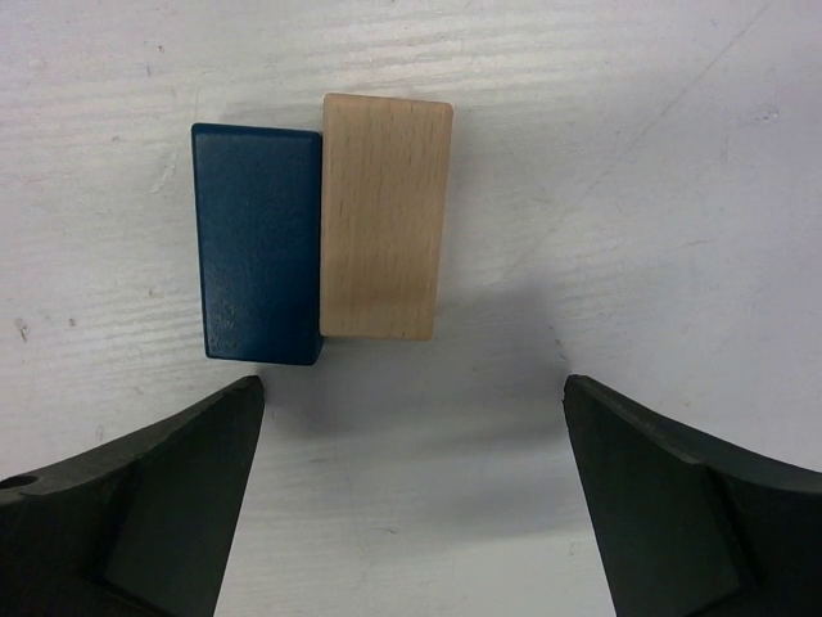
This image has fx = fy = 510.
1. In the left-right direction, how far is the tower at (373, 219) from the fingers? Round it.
1 cm left.
